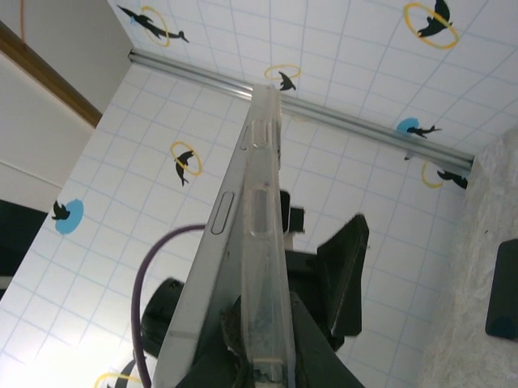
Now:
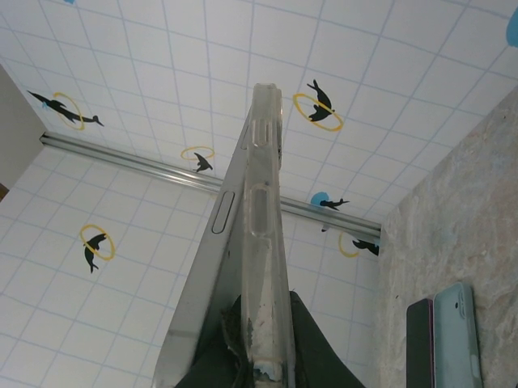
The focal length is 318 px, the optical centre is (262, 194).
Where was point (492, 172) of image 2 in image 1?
out of view
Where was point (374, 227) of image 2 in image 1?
[464, 158]
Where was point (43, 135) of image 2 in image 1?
[130, 52]
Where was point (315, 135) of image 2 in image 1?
[420, 53]
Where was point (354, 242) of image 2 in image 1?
[439, 172]
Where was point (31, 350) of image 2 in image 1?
[140, 246]
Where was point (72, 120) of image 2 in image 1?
[158, 35]
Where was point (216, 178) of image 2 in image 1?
[298, 99]
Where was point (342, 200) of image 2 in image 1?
[434, 128]
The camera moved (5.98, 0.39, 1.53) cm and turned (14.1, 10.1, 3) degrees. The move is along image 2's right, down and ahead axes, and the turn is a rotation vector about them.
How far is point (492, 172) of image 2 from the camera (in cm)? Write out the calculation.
Match in image 1: out of view, so can't triangulate
Estimated depth ≈ 41.0 cm
